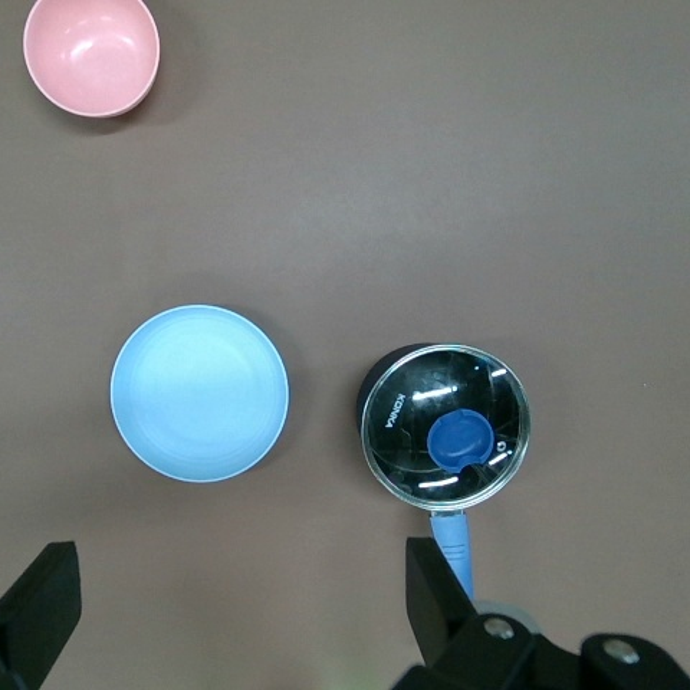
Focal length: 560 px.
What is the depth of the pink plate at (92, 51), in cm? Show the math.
Real size ~ 13.2 cm
Opposite edges: (25, 58), (158, 58)
Apparent size = 158 - 25 = 133 px
Depth = focal length * real size / apparent size = 560 * 13.2 / 133 = 55.6 cm
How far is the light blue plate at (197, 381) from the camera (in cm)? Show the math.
Real size ~ 19.7 cm
Opposite edges: (111, 393), (288, 393)
Apparent size = 288 - 111 = 177 px
Depth = focal length * real size / apparent size = 560 * 19.7 / 177 = 62.3 cm
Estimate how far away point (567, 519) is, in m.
0.652
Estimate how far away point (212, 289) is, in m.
0.630
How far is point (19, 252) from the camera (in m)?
0.622
